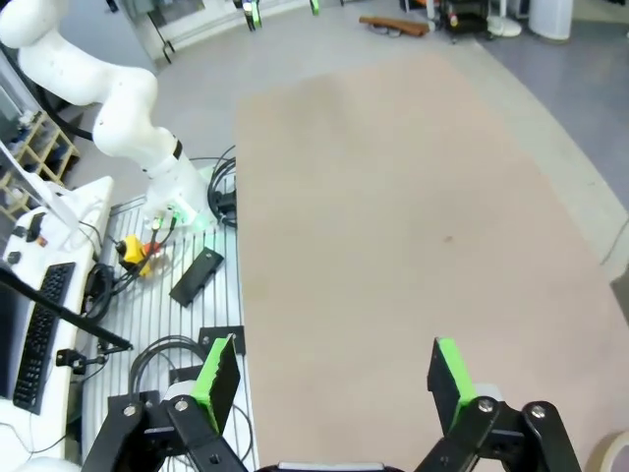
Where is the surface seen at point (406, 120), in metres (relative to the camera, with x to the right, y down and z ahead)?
(0.198, -0.272, 0.733)

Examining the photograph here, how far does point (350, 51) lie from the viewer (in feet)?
8.587

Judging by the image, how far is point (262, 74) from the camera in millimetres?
2711

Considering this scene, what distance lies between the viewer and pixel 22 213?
229.8cm

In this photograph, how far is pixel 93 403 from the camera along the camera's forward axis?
681 millimetres

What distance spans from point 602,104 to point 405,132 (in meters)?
2.249

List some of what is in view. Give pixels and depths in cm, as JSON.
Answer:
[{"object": "arm bases", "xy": [109, 88], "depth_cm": 63.4}]

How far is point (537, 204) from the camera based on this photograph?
1.800 ft

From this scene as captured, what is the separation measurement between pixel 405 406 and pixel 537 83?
8.312 ft

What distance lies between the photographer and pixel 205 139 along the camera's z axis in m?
2.393

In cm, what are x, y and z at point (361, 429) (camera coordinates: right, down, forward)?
(6.1, 24.8, 43.3)

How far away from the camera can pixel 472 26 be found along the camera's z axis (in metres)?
2.349

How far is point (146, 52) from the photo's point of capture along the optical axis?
3.174 meters

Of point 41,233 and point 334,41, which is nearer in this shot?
point 41,233

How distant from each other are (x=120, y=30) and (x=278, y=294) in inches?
149.96

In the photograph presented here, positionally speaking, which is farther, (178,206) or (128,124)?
(178,206)

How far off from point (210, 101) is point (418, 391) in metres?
2.793

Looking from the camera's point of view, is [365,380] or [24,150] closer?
[365,380]
